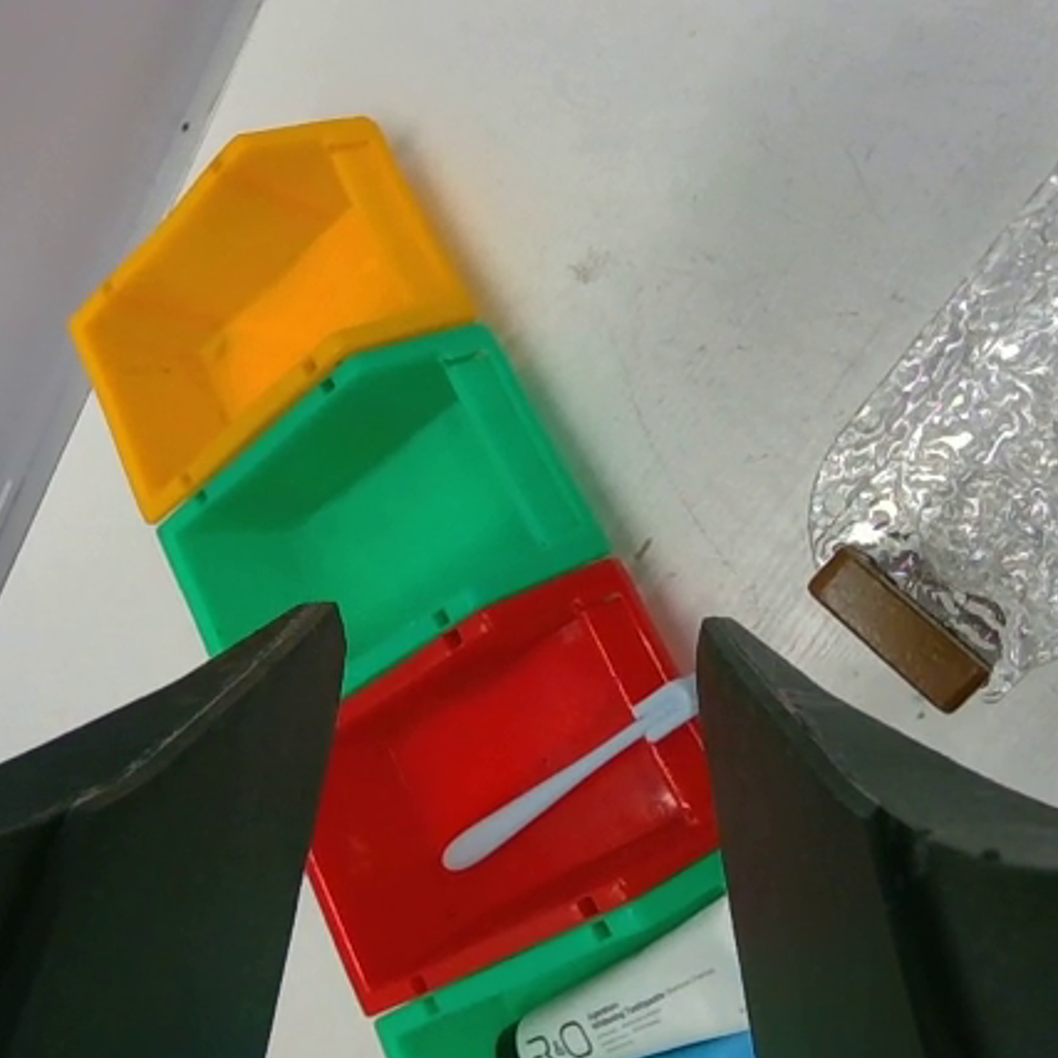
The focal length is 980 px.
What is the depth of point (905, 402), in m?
0.38
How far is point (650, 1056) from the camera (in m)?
0.39
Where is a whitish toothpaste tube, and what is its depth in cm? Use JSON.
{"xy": [677, 994], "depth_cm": 37.7}
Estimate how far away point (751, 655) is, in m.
0.12
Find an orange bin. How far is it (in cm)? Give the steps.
Pixel: (296, 261)
Edge pixels: (98, 392), (409, 193)
Span in pixels = √((409 − 98)² + (392 − 193)²) = 369 px
True span ≈ 18.2 cm
Distance = focal length × true span / span in pixels = 980 × 18.2 / 369 = 48.3 cm
